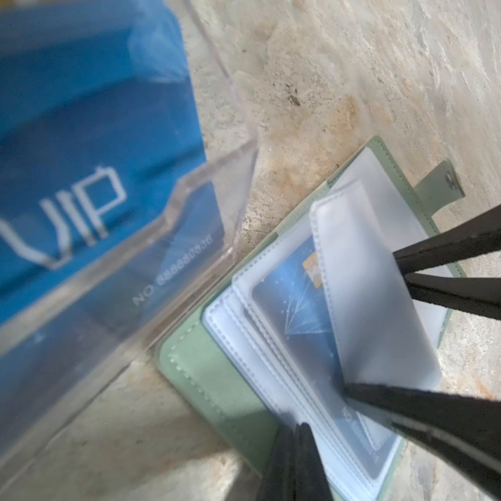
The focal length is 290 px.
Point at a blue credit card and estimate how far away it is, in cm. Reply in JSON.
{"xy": [288, 296], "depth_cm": 10.2}
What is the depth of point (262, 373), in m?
0.09
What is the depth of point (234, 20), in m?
0.13
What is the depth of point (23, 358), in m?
0.05
